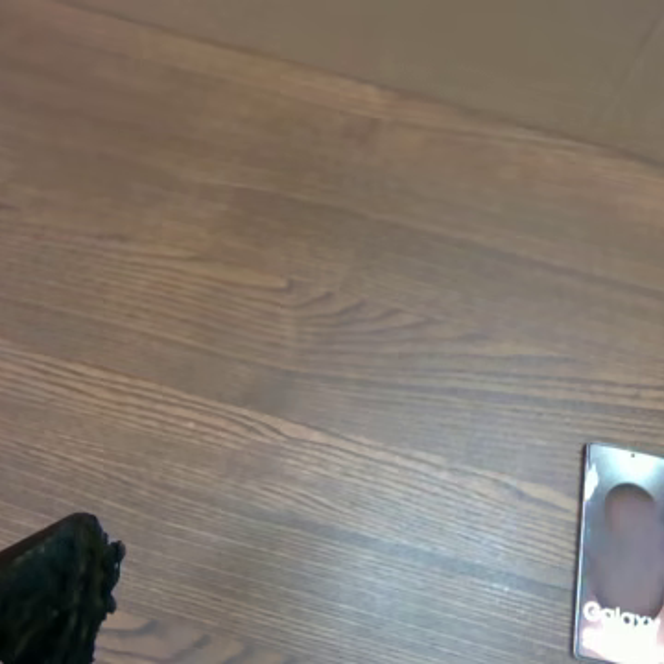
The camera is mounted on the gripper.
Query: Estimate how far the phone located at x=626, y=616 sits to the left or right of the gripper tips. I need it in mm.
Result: Maybe 173 millimeters right.
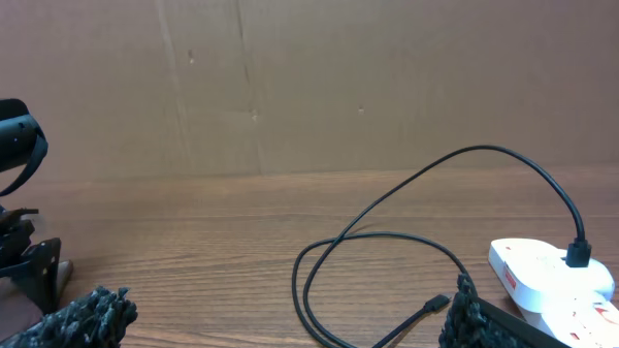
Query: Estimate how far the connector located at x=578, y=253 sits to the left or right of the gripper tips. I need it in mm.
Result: Maybe 228 millimeters right.
